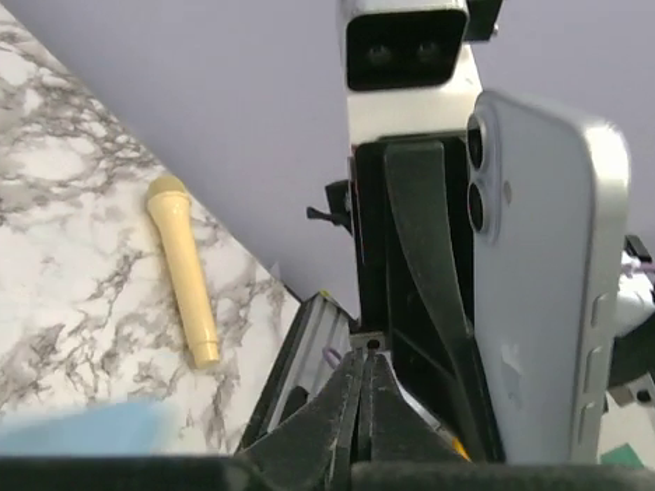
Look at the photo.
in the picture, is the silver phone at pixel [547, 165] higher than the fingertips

Yes

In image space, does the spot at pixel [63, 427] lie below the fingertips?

Yes

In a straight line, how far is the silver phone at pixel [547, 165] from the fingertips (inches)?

About 2.9 in

